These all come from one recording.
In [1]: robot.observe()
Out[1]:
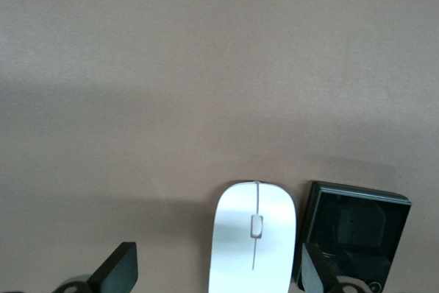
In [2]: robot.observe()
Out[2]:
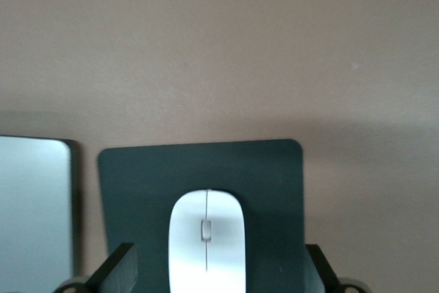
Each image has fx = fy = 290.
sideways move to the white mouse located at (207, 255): Left 13 mm.
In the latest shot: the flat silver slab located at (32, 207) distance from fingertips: 160 mm.
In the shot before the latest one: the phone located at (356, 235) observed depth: 205 mm.
